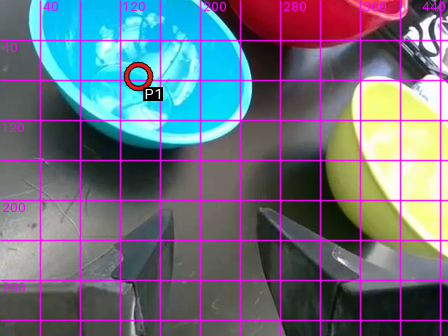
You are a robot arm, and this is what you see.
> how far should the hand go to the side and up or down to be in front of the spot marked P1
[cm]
5.4 cm to the left, 4.3 cm up
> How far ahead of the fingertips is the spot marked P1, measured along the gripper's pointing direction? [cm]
18.2 cm
